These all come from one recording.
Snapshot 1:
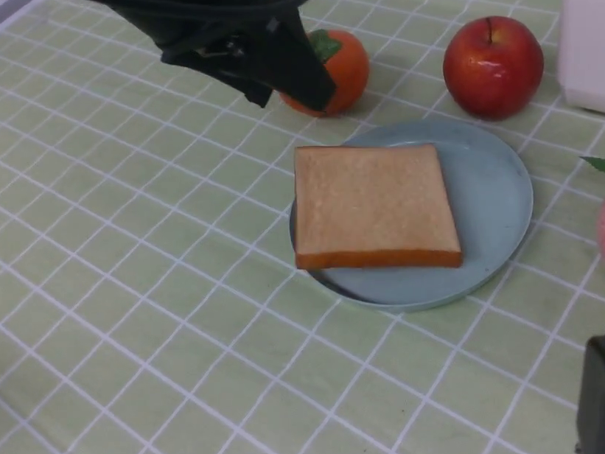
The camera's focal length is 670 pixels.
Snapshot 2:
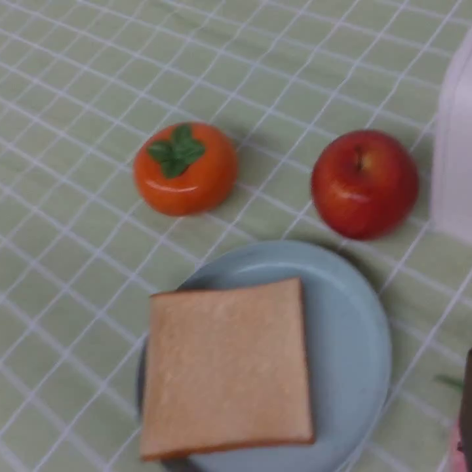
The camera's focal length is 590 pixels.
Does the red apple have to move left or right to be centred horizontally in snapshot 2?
left
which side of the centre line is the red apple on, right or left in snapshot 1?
right
